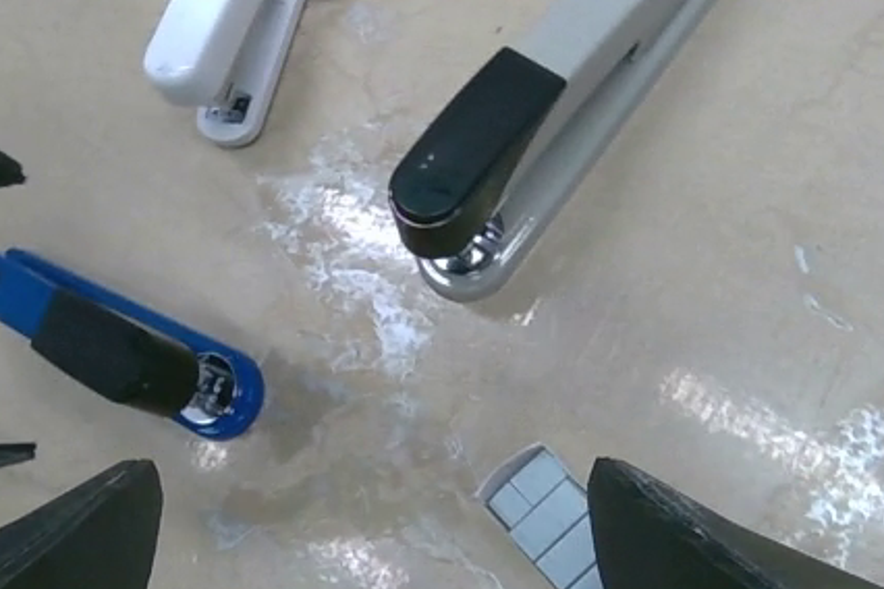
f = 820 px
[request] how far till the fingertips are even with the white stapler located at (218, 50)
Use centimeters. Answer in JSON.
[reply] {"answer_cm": 20.6}
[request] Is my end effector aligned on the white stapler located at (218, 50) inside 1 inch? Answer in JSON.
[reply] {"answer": false}
